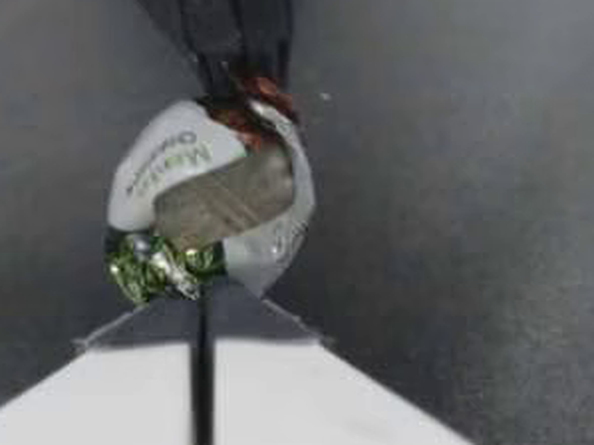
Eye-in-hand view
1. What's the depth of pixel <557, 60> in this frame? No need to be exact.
46 centimetres
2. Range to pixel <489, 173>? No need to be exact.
44 centimetres
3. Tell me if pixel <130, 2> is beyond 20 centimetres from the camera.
yes
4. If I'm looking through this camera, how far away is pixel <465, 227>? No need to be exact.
42 centimetres
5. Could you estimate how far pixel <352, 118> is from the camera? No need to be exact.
45 centimetres
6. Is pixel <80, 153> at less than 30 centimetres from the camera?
no
